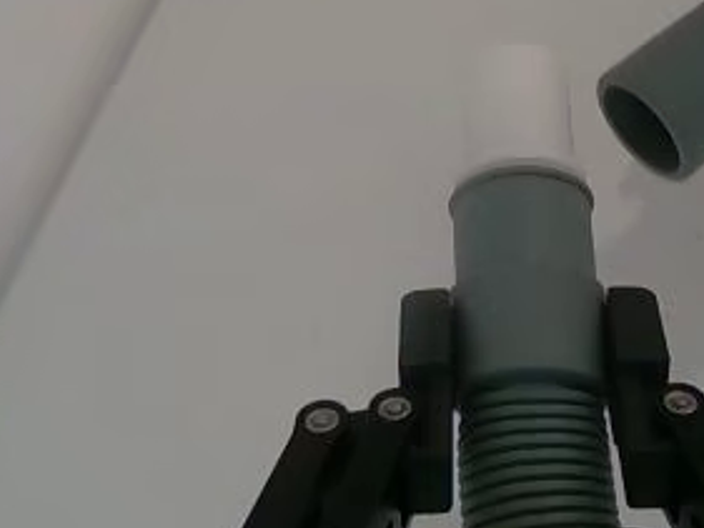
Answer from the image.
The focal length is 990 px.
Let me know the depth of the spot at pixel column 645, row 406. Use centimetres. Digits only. 14.6
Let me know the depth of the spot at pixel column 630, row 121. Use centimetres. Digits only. 18.1
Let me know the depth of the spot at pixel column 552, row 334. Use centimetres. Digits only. 15.4
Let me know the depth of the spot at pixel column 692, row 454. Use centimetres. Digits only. 13.6
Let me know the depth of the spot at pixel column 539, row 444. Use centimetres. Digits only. 14.8
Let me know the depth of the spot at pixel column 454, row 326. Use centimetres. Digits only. 16.1
